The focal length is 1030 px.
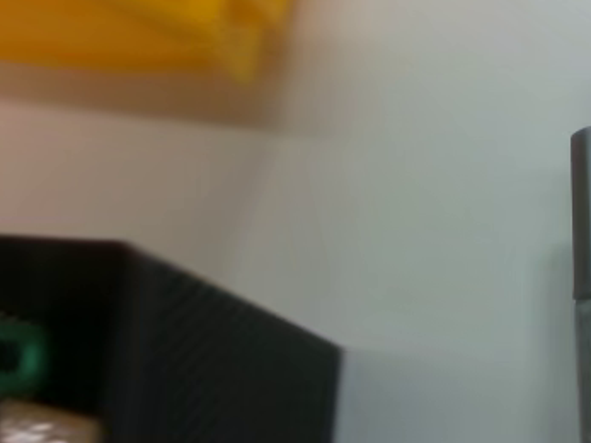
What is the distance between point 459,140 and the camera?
23.2 cm

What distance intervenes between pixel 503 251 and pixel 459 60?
0.046m

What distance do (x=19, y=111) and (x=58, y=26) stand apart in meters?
0.049

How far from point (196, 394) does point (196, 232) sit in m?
0.073

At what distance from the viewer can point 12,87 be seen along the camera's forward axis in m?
0.268

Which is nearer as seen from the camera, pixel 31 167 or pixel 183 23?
pixel 183 23

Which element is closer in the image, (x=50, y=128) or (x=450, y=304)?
(x=450, y=304)

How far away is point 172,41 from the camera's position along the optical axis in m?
0.216

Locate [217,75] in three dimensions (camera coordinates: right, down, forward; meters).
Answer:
(-0.019, -0.035, 0.251)

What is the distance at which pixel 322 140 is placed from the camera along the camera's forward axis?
241 mm

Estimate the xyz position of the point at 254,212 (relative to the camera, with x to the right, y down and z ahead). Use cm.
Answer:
(-0.9, -0.2, 24.1)

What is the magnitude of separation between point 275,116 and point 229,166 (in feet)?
0.052

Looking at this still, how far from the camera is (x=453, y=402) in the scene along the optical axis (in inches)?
8.62

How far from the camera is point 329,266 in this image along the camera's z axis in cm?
23.3

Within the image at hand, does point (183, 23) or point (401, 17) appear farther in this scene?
point (401, 17)

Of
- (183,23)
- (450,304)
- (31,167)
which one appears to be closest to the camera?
(183,23)

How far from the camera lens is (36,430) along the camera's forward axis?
213mm

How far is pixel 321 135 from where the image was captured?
24.1 cm

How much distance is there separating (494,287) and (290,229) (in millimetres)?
49

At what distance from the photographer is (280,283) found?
9.28 inches

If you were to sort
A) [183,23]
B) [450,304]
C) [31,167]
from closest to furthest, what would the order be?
[183,23] < [450,304] < [31,167]

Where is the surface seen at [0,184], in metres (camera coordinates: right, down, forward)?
(-0.072, -0.009, 0.262)

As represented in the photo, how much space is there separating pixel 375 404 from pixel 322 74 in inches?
3.07
